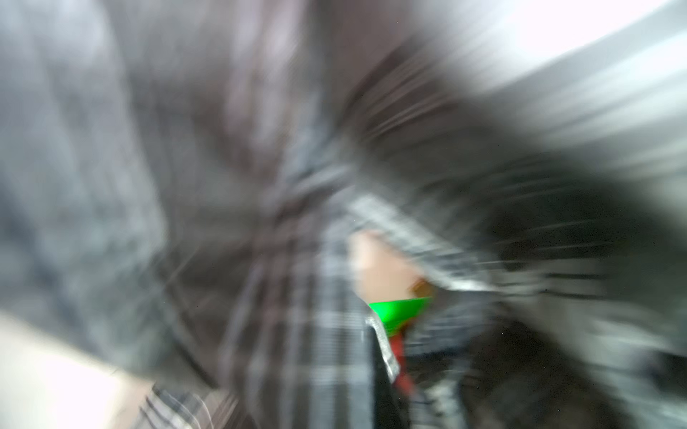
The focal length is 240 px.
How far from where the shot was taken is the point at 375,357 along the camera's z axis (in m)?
0.076

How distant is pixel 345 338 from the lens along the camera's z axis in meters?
0.079

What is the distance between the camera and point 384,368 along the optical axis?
0.074 metres

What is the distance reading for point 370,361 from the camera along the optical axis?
0.075 meters

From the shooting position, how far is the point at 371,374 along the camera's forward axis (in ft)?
0.232
